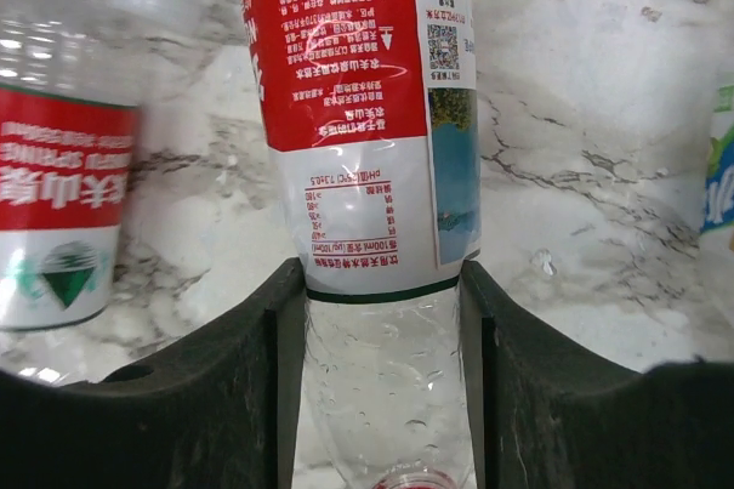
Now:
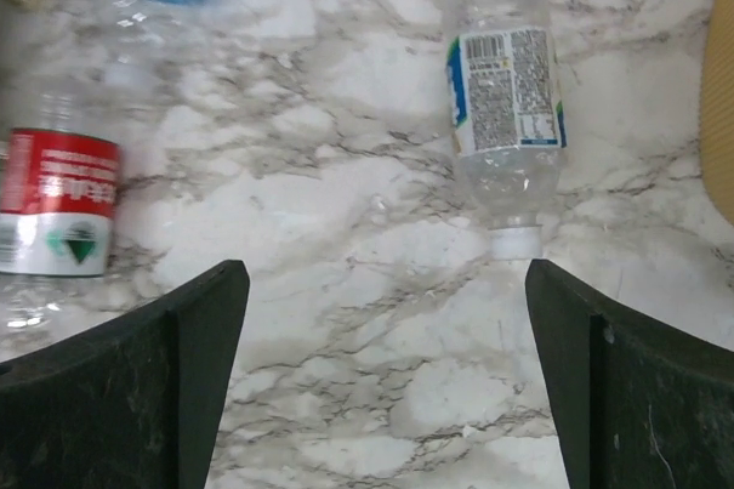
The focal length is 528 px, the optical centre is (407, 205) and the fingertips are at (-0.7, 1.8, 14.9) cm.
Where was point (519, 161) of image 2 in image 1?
out of view
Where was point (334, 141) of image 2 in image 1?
[489, 151]
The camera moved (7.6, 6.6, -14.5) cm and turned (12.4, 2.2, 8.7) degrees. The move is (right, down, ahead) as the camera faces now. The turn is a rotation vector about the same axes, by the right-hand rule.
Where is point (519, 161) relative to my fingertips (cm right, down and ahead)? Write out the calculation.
In image 1: out of view, so can't triangulate
Depth by eye ≈ 29.2 cm
Right of the camera = (x − centre x) × depth / focal length = (519 − 407) × 29.2 / 528 = 6.2 cm
Down from the camera = (y − centre y) × depth / focal length = (161 − 205) × 29.2 / 528 = -2.4 cm
Offset = (right, down, depth) − fingertips = (6.2, -2.4, 29.2) − (-0.7, 1.8, 14.9) = (6.9, -4.2, 14.3) cm
Between the fingers? no
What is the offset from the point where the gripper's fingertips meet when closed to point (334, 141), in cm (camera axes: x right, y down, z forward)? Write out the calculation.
In image 1: (489, 151)
Lens distortion: small
Corrected for the turn = (489, 151) rotated by (-12.4, -2.2, -8.7) degrees = (468, 255)
Parallax in x = 468 − 334 = 134 px
Pixels from centre = 468 − 407 = 61 px
Depth = (focal length × move right − pixels from centre × move ahead) / parallax = (528 × 7.6 − 61 × (-14.5)) / 134 = (4012.8 − (-884.5)) / 134 = 4897.3 / 134 = 36.5 cm
Right of the camera = (x − centre x) × depth / focal length = (334 − 407) × 36.5 / 528 = -5.0 cm
Down from the camera = (y − centre y) × depth / focal length = (141 − 205) × 36.5 / 528 = -4.4 cm
Offset = (right, down, depth) − fingertips = (-5.0, -4.4, 36.5) − (-0.7, 1.8, 14.9) = (-4.3, -6.2, 21.6) cm
Between the fingers? no
